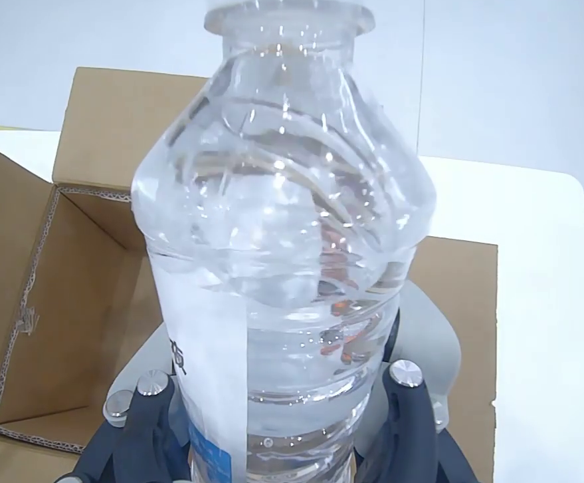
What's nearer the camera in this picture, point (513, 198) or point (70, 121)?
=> Weighing point (513, 198) against point (70, 121) for camera distance, the nearer is point (70, 121).
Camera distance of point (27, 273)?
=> By my estimate, point (27, 273) is 0.275 m from the camera.
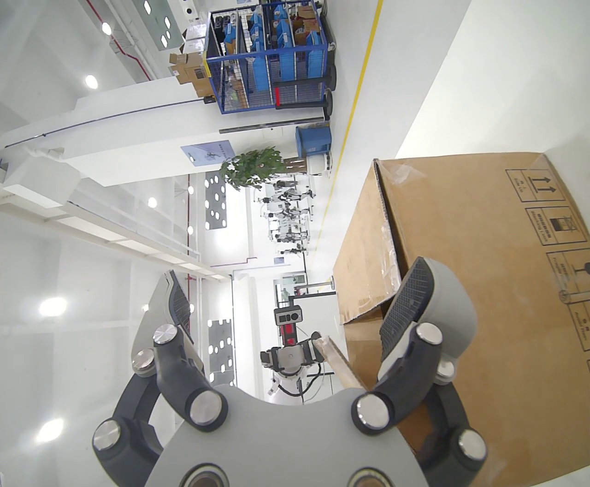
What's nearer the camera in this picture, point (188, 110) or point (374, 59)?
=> Weighing point (188, 110) against point (374, 59) for camera distance, the nearer is point (374, 59).
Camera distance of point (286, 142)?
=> By my estimate, point (286, 142) is 3.666 m from the camera.
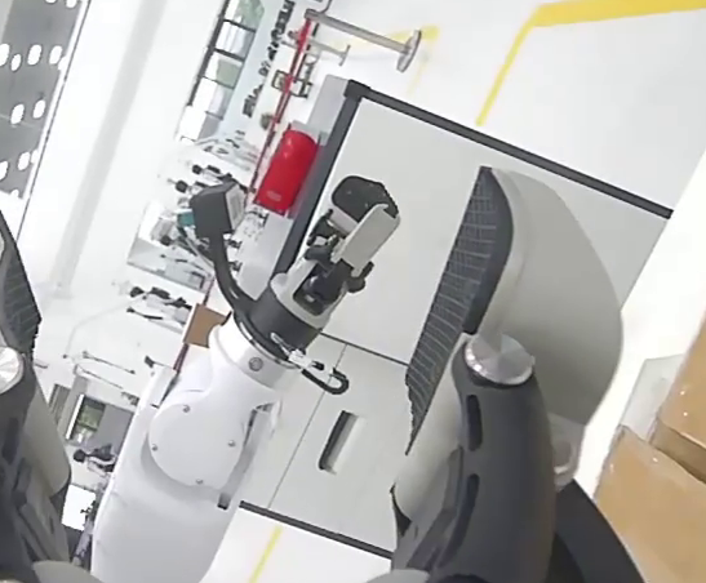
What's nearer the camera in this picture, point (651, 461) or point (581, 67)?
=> Weighing point (651, 461) against point (581, 67) for camera distance, the nearer is point (651, 461).
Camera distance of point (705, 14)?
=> By my estimate, point (705, 14) is 1.581 m from the camera.
